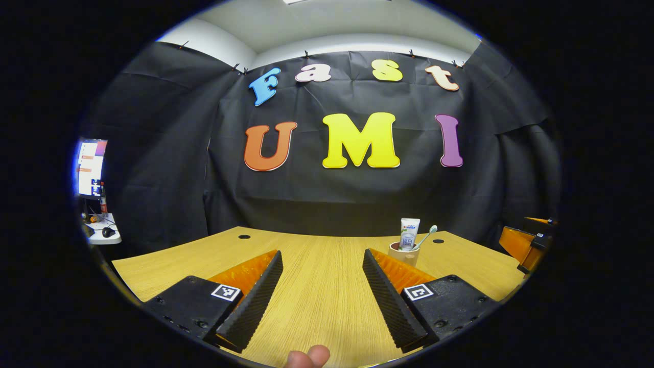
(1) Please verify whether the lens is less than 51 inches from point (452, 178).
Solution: yes
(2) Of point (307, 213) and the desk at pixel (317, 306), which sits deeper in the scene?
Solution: point (307, 213)
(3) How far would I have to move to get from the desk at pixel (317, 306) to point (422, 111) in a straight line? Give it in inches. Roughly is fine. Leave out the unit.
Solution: 34
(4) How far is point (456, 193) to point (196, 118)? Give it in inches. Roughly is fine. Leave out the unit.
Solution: 52
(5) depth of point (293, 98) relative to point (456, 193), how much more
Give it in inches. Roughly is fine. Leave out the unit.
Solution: 4
